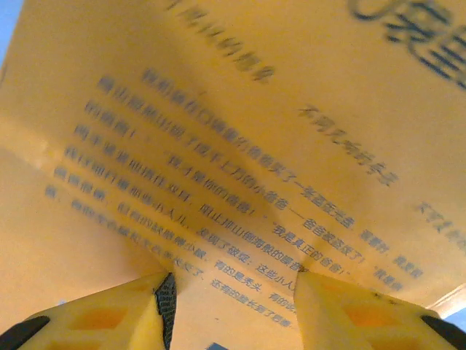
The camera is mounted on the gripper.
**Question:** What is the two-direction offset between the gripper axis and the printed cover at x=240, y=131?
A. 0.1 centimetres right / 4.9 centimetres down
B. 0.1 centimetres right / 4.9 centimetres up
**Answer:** B

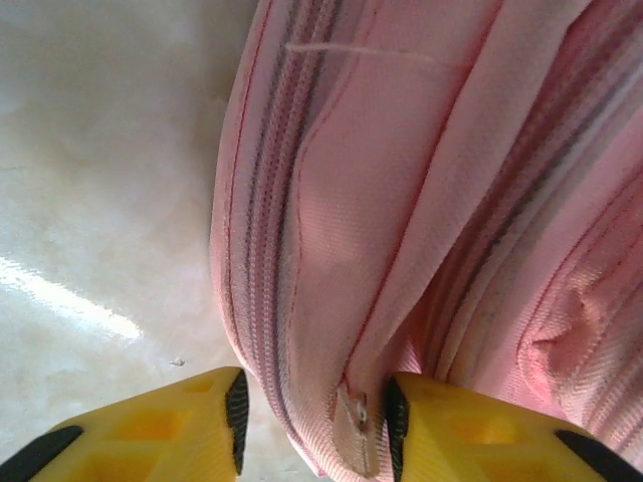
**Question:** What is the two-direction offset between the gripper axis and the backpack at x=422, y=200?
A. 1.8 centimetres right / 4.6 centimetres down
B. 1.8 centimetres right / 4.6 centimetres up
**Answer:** B

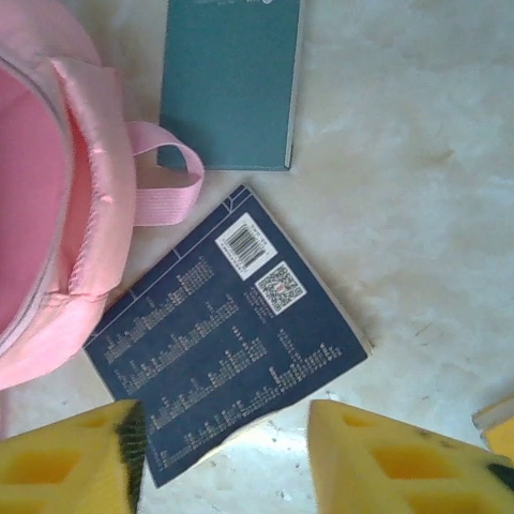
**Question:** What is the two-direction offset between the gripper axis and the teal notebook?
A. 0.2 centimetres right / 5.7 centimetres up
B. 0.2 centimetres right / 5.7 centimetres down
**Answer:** A

